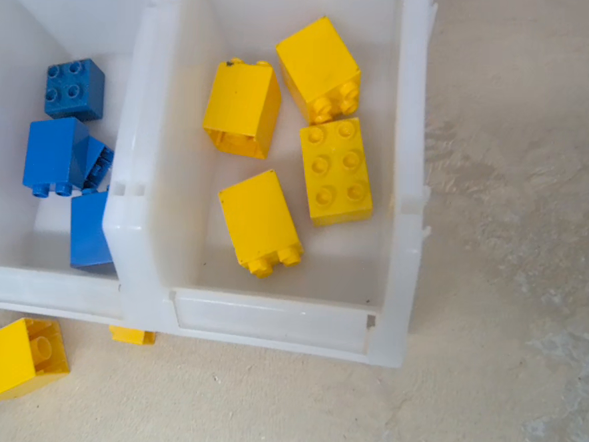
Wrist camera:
Going by the picture, should the dark blue lego at (75, 79) be shifted left or right to make it less off-centre?

right

To push the yellow brick at (257, 218) toward the dark blue lego at (75, 79), should I put my hand on the right or left side of the yellow brick at (257, 218), as seen from the camera?

right

Reading the picture as a north-up map, is the yellow brick at (257, 218) further north than the small yellow lego at (320, 68)?

no

If paint floods the photo upward from the bottom, does the yellow brick at (257, 218) stay clear of it longer than the small yellow lego at (320, 68)?

no

